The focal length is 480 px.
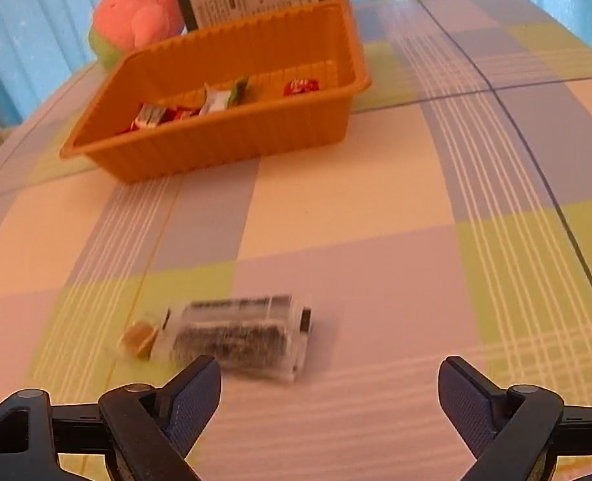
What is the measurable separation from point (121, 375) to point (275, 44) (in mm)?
385

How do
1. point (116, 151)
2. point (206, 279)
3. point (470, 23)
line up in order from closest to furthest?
point (206, 279) < point (116, 151) < point (470, 23)

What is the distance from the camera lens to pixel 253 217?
35.8 cm

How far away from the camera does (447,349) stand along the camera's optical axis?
237mm

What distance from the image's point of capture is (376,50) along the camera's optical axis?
0.54 metres

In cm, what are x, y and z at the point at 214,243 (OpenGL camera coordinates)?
(-5.8, -0.2, -34.6)

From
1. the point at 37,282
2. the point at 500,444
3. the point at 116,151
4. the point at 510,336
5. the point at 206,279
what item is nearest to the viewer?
the point at 500,444

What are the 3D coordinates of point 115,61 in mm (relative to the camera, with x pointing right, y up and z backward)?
(-259, 253, -627)

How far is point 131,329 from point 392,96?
1.033 ft

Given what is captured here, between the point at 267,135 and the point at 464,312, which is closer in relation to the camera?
the point at 464,312

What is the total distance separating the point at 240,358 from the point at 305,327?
0.125 feet

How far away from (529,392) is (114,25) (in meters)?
0.69

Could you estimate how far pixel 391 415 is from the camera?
0.22 m

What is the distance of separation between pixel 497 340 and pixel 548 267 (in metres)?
0.06

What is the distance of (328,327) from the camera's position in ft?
0.88

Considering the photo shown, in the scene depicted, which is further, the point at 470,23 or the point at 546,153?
the point at 470,23

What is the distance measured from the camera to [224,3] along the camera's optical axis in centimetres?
53.4

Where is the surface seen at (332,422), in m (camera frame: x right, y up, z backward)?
(0.017, -0.088, -0.223)

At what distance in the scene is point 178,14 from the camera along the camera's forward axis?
64.1cm

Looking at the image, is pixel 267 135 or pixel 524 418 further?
pixel 267 135

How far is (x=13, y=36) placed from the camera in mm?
1129

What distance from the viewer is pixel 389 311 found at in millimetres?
265

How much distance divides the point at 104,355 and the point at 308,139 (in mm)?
231
